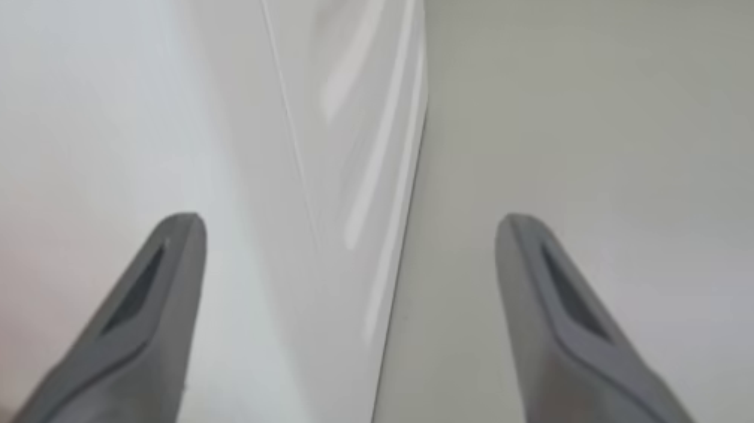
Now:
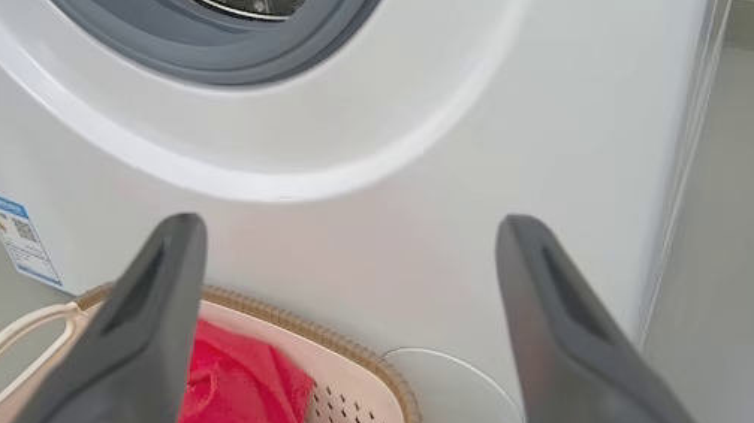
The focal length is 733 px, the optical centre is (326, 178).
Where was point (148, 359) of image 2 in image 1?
on the gripper
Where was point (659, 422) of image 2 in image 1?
on the gripper
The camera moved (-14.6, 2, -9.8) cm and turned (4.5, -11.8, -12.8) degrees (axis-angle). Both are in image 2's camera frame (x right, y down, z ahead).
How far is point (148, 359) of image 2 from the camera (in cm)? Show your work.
Match in image 1: it moves with the camera, so can't triangulate
Estimated depth ≈ 8.3 cm
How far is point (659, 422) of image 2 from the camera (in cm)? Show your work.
Match in image 1: it moves with the camera, so can't triangulate
Estimated depth ≈ 7.3 cm
